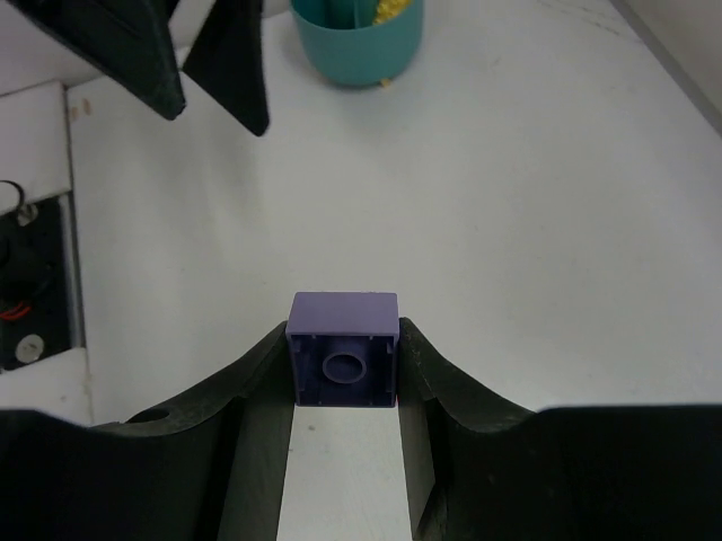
the lilac brick at pixel 343,361 camera range ... 131 mm
the spot at 430,357 range from camera ... 106 mm
depth to the teal bowl at pixel 359,40 ... 456 mm
Distance (the teal bowl at pixel 359,40, the spot at 32,367) ... 481 mm
depth reading for the spot at 573,223 ... 444 mm
the spot at 138,351 range from camera ... 453 mm
the spot at 566,167 distance from viewpoint ... 467 mm
